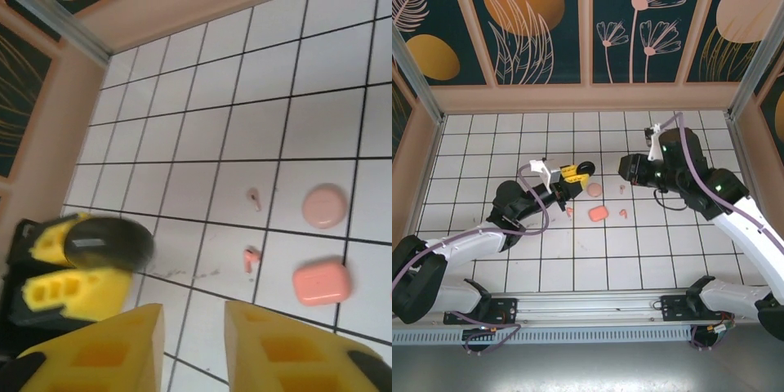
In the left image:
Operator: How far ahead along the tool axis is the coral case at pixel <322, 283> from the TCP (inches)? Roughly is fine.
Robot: 8 inches
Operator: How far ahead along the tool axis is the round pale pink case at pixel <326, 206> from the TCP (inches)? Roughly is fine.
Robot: 10 inches
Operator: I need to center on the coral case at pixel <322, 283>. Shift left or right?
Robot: right
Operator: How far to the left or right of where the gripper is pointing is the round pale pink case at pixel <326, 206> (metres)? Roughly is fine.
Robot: right 0.16 metres
